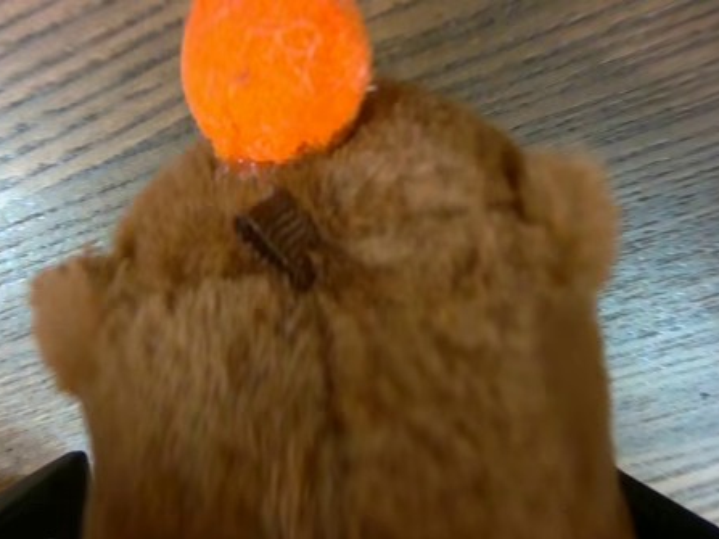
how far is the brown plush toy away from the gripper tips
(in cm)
3.4 cm
